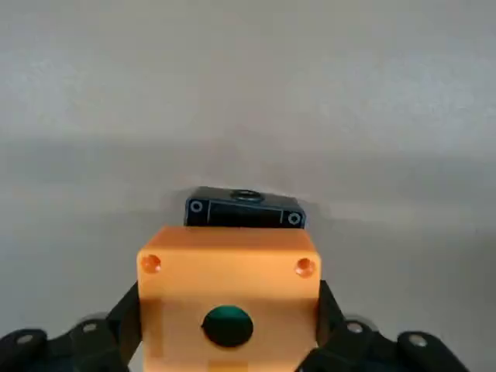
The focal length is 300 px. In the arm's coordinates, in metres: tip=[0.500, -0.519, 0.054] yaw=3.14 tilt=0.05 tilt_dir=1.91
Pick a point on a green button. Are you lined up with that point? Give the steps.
Green button: pixel (229, 324)
Spot straight below the gripper: (233, 287)
Offset right in the image: about 0.000 m
Offset up in the image: about -0.002 m
Image right, in the arm's axes = (cos(yaw), sin(yaw)) = (cos(3.14), sin(3.14)) = (-1.000, 0.002)
Image up, in the arm's axes = (-sin(yaw), cos(yaw)) = (-0.002, -1.000)
Move = offset right * image right + offset up * image up = 0.000 * (-1.000, 0.002) + (-0.002) * (-0.002, -1.000) = (0.000, 0.002) m
Goal = tip + move = (0.500, -0.519) + (0.000, 0.002) = (0.500, -0.517) m
Distance to move = sqrt(0.000^2 + 0.002^2) = 0.002 m
Lined up (within 0.02 m)? 0.002 < 0.02, so yes
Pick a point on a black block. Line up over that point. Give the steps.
Black block: pixel (244, 210)
Spot straight below the gripper: (233, 287)
Offset right in the image: about 0.006 m
Offset up in the image: about 0.035 m
Image right, in the arm's axes = (cos(yaw), sin(yaw)) = (cos(3.14), sin(3.14)) = (-1.000, 0.002)
Image up, in the arm's axes = (-sin(yaw), cos(yaw)) = (-0.002, -1.000)
Move = offset right * image right + offset up * image up = 0.006 * (-1.000, 0.002) + 0.035 * (-0.002, -1.000) = (-0.006, -0.035) m
Goal = tip + move = (0.500, -0.519) + (-0.006, -0.035) = (0.494, -0.554) m
Distance to move = sqrt((-0.006)^2 + (-0.035)^2) = 0.036 m
Lined up before moving (within 0.02 m)? 0.036 >= 0.02, so no
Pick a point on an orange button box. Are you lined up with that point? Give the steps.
Orange button box: pixel (229, 260)
Spot straight below the gripper: (233, 287)
Offset right in the image: about 0.000 m
Offset up in the image: about 0.028 m
Image right, in the arm's axes = (cos(yaw), sin(yaw)) = (cos(3.14), sin(3.14)) = (-1.000, 0.002)
Image up, in the arm's axes = (-sin(yaw), cos(yaw)) = (-0.002, -1.000)
Move = offset right * image right + offset up * image up = 0.000 * (-1.000, 0.002) + 0.028 * (-0.002, -1.000) = (0.000, -0.028) m
Goal = tip + move = (0.500, -0.519) + (0.000, -0.028) = (0.500, -0.547) m
Distance to move = sqrt(0.000^2 + (-0.028)^2) = 0.028 m
Lined up (within 0.02 m)? 0.028 >= 0.02, so no
